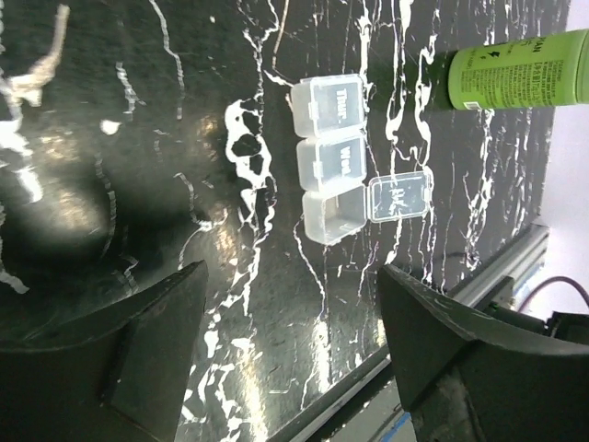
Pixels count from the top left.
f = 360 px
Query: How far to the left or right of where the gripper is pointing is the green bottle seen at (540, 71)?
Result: Right 172 mm.
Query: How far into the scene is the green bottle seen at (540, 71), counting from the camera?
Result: 248 mm.
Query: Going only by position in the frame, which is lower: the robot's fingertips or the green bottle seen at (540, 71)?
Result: The robot's fingertips.
